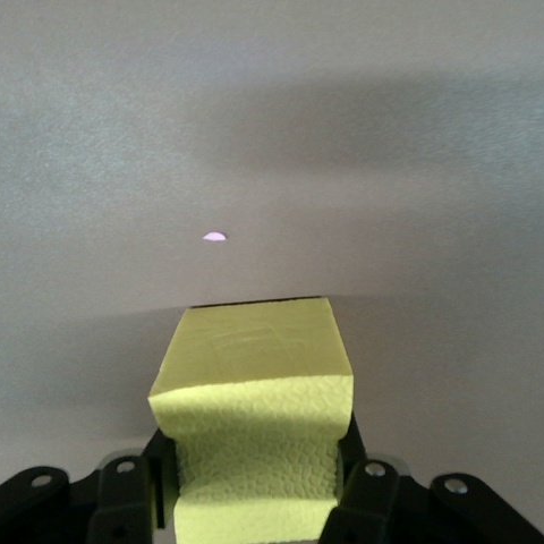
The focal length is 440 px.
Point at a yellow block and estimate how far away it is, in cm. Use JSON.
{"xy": [252, 393], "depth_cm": 12.7}
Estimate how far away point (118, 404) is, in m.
0.201
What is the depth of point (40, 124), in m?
0.165
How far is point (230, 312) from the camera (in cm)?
18.0
